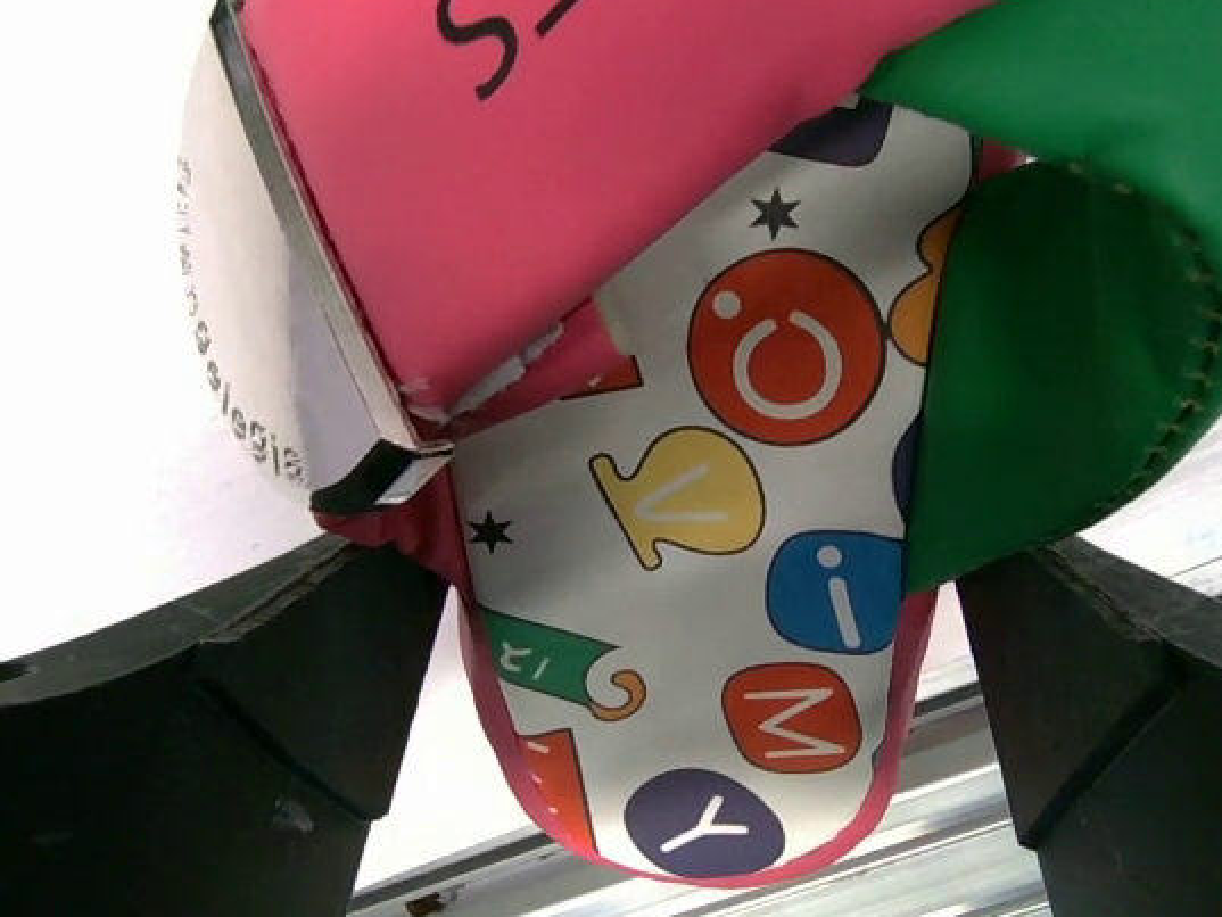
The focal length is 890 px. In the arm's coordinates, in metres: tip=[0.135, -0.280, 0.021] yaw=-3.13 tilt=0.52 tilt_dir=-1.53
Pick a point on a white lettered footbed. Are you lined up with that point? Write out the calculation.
White lettered footbed: pixel (695, 651)
Spot straight below the gripper: (699, 501)
Gap right in the picture ≈ 0.000 m
Gap up in the picture ≈ -0.015 m
Picture right, in the arm's axes = (cos(yaw), sin(yaw)) = (cos(-3.13), sin(-3.13)) = (-1.000, -0.012)
Picture up, in the arm's axes = (-sin(yaw), cos(yaw)) = (0.012, -1.000)
Move = gap right × picture right + gap up × picture up = 0.000 × (-1.000, -0.012) + (-0.015) × (0.012, -1.000) = (0.000, 0.015) m
Target = tip + move = (0.135, -0.280) + (0.000, 0.015) = (0.135, -0.265) m
Distance to move = √(0.000² + 0.015²) = 0.015 m
Lined up (within 0.02 m)? 0.015 < 0.02, so yes
